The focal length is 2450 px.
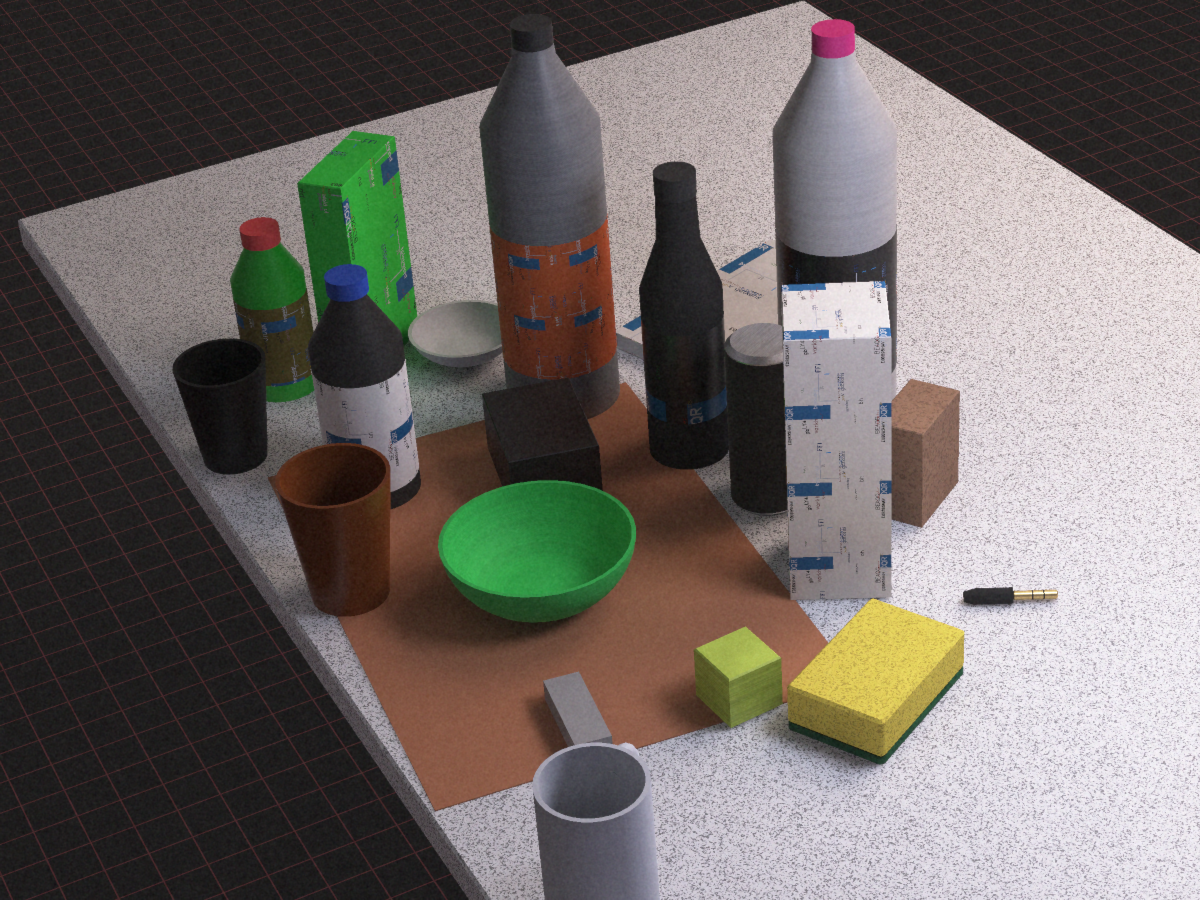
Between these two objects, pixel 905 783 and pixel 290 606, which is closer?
pixel 905 783

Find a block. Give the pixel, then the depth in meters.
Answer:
[575,710], 1.561 meters

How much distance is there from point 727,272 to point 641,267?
8.5 cm

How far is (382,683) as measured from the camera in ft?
5.320

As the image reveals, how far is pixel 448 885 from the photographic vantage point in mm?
2424

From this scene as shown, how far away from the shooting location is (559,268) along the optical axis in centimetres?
179.3

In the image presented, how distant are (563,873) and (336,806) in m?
1.205

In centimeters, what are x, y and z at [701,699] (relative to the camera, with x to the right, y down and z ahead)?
(6.6, 16.1, 158.3)

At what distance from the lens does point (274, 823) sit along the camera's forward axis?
99.07 inches

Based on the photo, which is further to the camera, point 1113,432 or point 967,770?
point 1113,432

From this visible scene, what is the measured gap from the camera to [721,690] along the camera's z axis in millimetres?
1551

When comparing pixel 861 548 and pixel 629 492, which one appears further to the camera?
pixel 629 492

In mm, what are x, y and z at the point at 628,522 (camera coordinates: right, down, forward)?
(20, 50, 1679)

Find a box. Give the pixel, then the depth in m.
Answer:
(541, 435), 1.766 m

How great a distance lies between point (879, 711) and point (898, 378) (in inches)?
17.40

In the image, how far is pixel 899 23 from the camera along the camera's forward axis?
403.9 centimetres

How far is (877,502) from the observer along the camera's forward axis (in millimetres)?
1618

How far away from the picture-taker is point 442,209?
2.172 meters

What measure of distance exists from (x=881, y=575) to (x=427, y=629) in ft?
1.017
